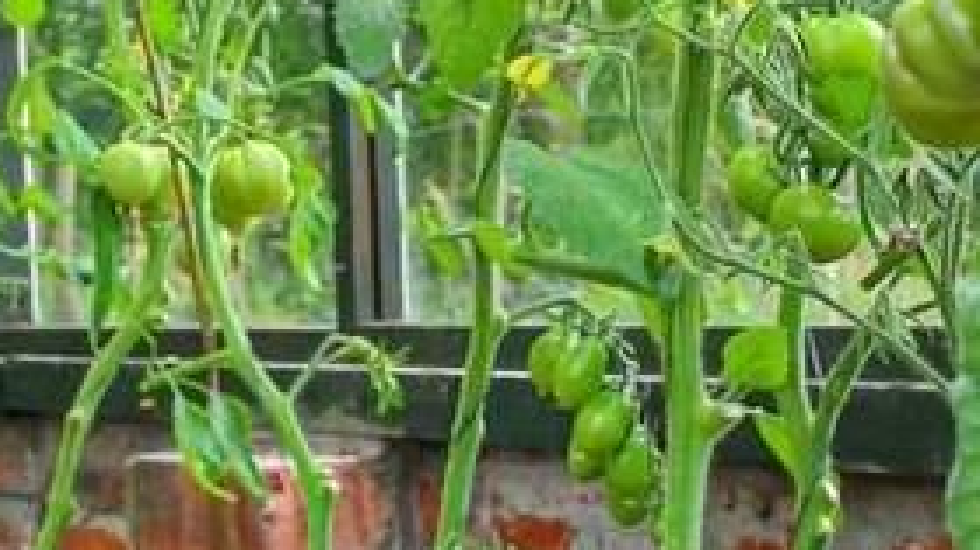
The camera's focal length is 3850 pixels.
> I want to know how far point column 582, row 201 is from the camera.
1670 mm
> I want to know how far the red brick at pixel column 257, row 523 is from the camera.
2528 mm
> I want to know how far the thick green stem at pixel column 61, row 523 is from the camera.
2521 mm
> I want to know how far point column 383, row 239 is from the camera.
2666 mm
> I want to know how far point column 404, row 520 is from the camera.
2518 mm
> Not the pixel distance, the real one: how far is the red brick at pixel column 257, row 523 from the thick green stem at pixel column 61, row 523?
128 mm
